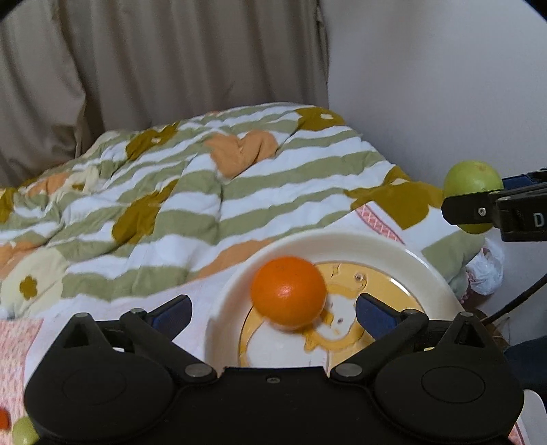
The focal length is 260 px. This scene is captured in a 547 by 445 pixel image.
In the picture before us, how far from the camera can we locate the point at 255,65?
3.348 feet

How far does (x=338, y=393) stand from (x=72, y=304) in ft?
1.945

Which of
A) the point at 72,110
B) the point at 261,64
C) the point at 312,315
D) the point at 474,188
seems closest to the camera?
the point at 474,188

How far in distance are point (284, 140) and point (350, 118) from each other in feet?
1.455

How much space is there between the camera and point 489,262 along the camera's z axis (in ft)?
1.657

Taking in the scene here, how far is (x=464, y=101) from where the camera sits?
0.454 meters

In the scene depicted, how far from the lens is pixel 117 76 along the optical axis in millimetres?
797

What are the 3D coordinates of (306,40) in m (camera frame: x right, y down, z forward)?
(0.156, -0.933, 0.929)

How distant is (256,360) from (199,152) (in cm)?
63.9

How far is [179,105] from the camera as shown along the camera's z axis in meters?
1.048

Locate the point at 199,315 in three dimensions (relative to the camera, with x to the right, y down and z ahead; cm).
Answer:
(-6.6, 6.9, 21.6)

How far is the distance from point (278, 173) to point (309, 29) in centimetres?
81.5

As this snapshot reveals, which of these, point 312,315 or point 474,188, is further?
point 312,315

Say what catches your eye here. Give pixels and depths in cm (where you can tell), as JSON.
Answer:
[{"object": "cream plate", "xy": [369, 241], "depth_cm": 22.1}, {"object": "white-pink patterned cloth", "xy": [15, 346]}]

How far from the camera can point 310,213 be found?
1.613ft

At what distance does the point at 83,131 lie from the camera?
2.758 feet

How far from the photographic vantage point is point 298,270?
0.186 metres

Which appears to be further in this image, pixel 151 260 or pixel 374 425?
pixel 151 260
